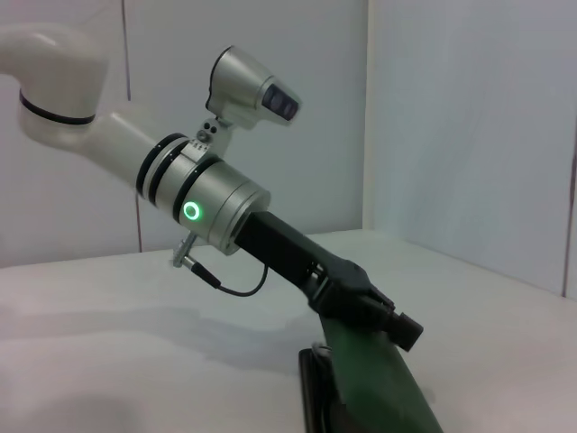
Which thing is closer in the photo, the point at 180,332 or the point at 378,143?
the point at 180,332

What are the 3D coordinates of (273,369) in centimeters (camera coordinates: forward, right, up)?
(47.4, -1.8, -13.1)

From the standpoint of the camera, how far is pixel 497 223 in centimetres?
72.6

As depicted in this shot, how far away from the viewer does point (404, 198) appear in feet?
3.01

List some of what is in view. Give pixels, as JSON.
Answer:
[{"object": "slanted green lid", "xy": [378, 391]}]

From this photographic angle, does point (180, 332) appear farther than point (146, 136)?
Yes

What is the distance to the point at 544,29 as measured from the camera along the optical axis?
625mm

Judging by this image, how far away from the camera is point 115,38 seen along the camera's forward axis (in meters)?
0.78

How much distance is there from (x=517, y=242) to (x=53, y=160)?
2.086 ft

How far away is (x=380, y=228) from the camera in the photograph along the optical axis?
3.254ft

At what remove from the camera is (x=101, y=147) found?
0.42 m

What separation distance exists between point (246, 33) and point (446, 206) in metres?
0.41

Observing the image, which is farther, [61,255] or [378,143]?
[378,143]

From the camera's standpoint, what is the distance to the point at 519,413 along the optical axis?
1.321ft

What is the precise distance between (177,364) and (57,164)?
0.43 metres

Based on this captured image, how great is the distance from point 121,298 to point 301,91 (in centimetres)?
46.6

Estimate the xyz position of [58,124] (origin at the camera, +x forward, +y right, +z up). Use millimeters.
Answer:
(406, -174, 69)

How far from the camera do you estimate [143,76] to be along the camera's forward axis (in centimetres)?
80.5
